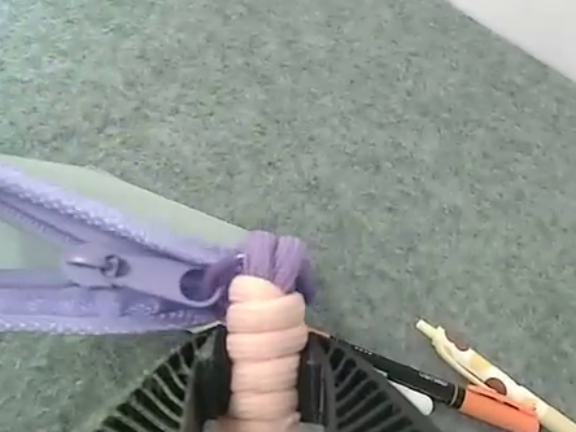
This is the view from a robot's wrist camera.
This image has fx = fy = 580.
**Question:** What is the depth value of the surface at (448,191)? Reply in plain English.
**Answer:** Somewhere near 36 centimetres.

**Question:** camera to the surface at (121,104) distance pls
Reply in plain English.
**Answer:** 36 centimetres from the camera.

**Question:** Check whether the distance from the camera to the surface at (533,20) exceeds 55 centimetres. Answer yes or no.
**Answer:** no

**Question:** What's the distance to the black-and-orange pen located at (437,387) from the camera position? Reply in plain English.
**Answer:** About 28 centimetres from the camera.

